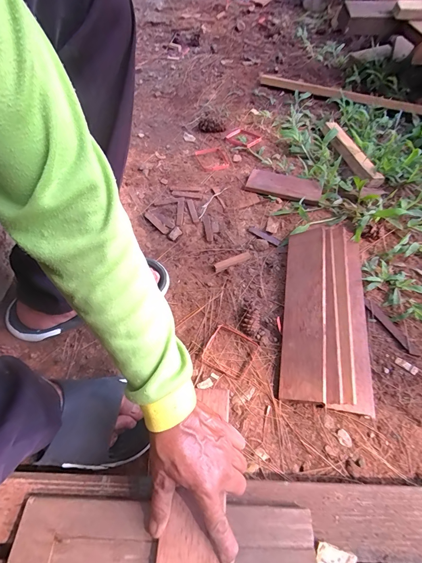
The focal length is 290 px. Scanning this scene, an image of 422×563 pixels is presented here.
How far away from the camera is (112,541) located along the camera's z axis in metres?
0.300

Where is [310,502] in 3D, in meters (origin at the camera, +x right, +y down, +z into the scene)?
(0.111, 0.248, 0.331)

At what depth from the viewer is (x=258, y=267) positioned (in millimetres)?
549

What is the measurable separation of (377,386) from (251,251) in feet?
0.991

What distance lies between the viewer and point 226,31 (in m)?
1.120

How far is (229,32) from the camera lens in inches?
43.95

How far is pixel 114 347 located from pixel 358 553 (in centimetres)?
33.4

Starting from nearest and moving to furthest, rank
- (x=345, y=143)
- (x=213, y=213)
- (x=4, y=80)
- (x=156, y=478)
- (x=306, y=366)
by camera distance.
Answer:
(x=4, y=80) → (x=156, y=478) → (x=306, y=366) → (x=213, y=213) → (x=345, y=143)

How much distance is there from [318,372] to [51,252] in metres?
0.360

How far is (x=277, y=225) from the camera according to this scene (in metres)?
0.597

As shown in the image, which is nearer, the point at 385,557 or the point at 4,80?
the point at 4,80

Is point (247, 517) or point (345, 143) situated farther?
point (345, 143)

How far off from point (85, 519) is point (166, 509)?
0.303ft

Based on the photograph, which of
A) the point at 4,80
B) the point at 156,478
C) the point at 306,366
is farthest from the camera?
the point at 306,366

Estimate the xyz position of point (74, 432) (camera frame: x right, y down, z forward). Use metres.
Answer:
(-0.168, 0.185, 0.362)

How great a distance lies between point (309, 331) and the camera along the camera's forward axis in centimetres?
44.6

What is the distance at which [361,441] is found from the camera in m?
0.400

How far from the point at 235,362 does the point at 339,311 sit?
177 millimetres

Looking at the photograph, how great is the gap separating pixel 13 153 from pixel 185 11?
1.402m

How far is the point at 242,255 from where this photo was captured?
1.815ft

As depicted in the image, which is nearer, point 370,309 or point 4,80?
point 4,80

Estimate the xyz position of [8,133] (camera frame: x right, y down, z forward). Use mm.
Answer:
(-124, -90, 180)

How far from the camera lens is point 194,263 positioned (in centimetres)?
55.8
